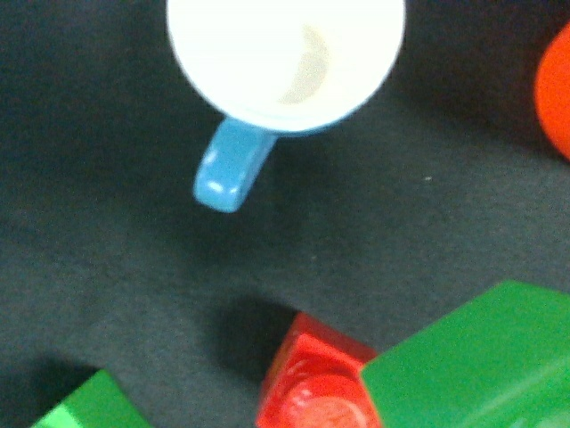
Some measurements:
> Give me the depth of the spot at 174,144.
19.9 cm
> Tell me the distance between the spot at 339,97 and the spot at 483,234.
8.5 cm
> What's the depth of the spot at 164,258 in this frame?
19.9 cm
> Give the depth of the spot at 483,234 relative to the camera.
19.7 cm
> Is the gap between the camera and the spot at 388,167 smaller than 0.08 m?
No
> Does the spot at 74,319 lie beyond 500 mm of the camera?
No
